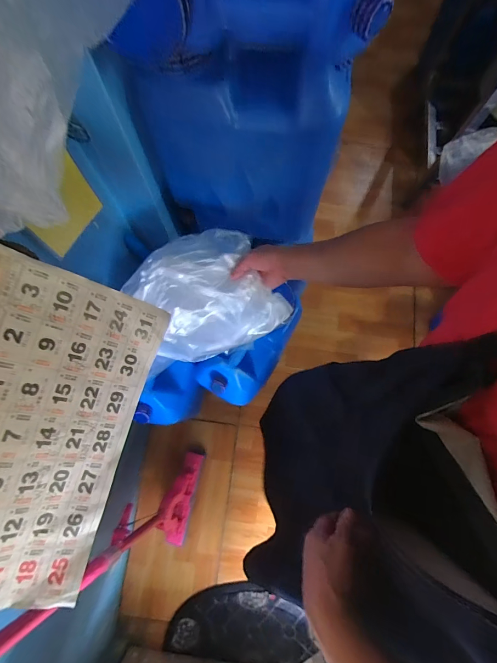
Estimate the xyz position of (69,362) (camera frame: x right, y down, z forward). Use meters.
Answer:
(-0.198, 0.034, 0.358)

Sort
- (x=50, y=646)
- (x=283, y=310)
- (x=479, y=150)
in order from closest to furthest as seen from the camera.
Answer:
(x=283, y=310) → (x=50, y=646) → (x=479, y=150)

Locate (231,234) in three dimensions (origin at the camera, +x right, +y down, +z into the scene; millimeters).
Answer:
(-34, -193, 643)

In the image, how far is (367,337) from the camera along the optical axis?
47.20 inches

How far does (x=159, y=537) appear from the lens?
1038mm

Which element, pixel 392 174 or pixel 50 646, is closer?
pixel 50 646

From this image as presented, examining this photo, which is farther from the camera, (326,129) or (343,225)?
(343,225)

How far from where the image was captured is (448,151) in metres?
0.949

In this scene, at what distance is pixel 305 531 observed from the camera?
84.4cm

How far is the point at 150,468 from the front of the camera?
3.493 ft

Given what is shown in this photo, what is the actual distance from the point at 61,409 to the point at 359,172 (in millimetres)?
1392

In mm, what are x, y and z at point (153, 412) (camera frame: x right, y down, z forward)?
(-217, 185, 743)

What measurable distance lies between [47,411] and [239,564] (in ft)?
3.083

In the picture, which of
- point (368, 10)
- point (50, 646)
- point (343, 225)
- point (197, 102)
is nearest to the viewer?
point (368, 10)

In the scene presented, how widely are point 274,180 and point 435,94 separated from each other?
1075 millimetres

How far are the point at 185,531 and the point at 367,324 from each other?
93.1 cm

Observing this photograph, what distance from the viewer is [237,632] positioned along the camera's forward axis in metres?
0.959

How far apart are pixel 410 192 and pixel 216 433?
1134mm

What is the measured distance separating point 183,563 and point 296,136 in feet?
3.922

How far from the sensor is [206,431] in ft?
3.629

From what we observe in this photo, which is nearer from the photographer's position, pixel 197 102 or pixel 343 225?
pixel 197 102

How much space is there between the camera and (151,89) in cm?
45.5

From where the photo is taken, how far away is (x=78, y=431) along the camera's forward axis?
0.372 m
